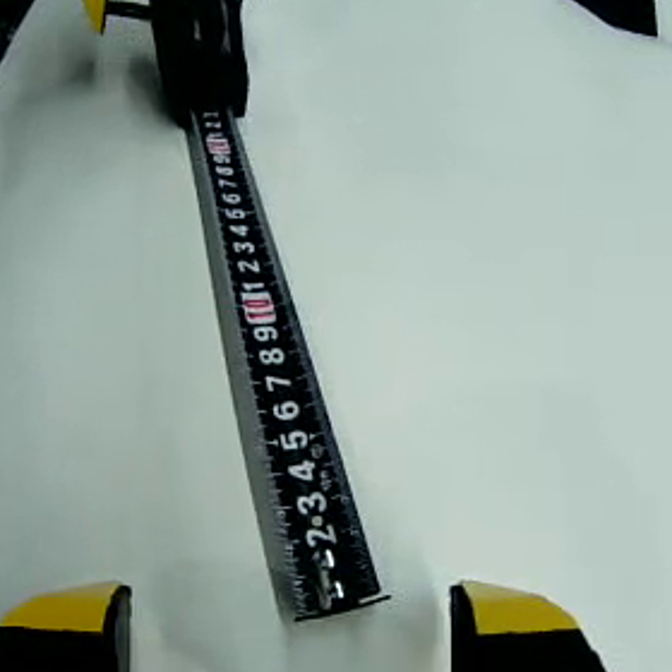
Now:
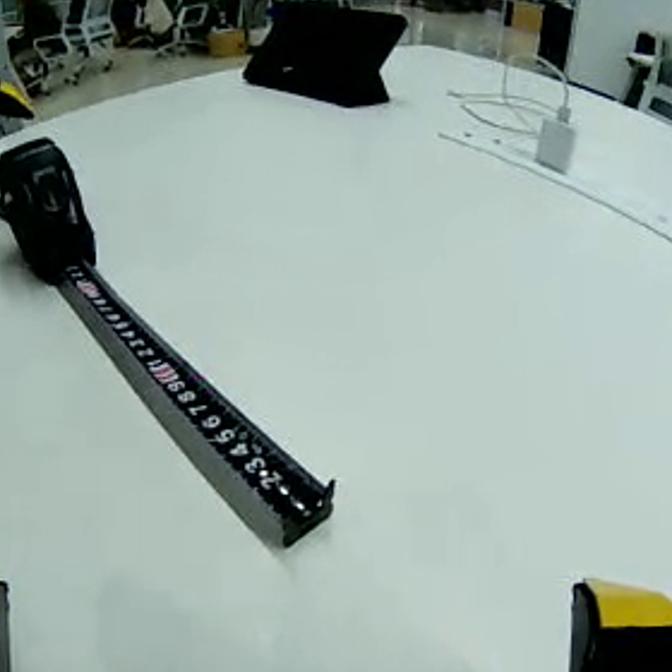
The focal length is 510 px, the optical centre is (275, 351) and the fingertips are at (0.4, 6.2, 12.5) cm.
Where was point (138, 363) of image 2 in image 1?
[230, 282]
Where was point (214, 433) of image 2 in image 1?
[282, 430]
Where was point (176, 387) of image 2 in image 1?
[265, 336]
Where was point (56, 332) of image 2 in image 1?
[162, 192]
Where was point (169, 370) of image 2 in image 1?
[267, 305]
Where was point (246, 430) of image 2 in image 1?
[323, 445]
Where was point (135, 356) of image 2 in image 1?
[232, 269]
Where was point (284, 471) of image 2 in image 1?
[342, 532]
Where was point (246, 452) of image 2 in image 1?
[309, 478]
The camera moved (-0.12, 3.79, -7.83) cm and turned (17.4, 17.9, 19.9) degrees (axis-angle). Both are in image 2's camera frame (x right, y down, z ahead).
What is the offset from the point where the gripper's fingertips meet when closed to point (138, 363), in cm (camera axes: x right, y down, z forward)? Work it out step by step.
Match in image 1: (230, 282)
Lens distortion: small
Corrected for the turn = (230, 282) rotated by (-17.4, -17.9, -19.9) degrees = (65, 488)
Parallax in y = 488 - 363 = 125 px
Pixels from centre = 488 - 351 = 137 px
Depth = (focal length · move down - pixels from centre · move ahead) / parallax = (510 · 3.79 - 137 · (-7.83)) / 125 = (1932.9 - (-1072.71)) / 125 = 3005.61 / 125 = 24.0 cm
Right of the camera ≈ -6.6 cm
Down from the camera ≈ 0.6 cm
From the fingertips = (right, down, depth) - fingertips = (-6.6, 0.6, 24.0) - (0.4, 6.2, 12.5) = (-7.0, -5.6, 11.5) cm
Would closing now pinch that exact spot? no
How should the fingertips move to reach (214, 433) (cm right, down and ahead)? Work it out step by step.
Match in image 1: (282, 430)
Lens distortion: small
Corrected for the turn = (282, 430) rotated by (-17.4, -17.9, -19.9) degrees = (173, 628)
Parallax in y = 628 - 433 = 195 px
Pixels from centre = 628 - 351 = 277 px
Depth = (focal length · move down - pixels from centre · move ahead) / parallax = (510 · 3.79 - 277 · (-7.83)) / 195 = (1932.9 - (-2168.91)) / 195 = 4101.81 / 195 = 21.0 cm
Right of the camera = (x - centre x) · depth / focal length = (214 - 275) · 21.0 / 510 = -2.5 cm
Down from the camera = (y - centre y) · depth / focal length = (433 - 351) · 21.0 / 510 = 3.4 cm
From the fingertips = (right, down, depth) - fingertips = (-2.5, 3.4, 21.0) - (0.4, 6.2, 12.5) = (-2.9, -2.8, 8.5) cm
Would closing now pinch that exact spot? no
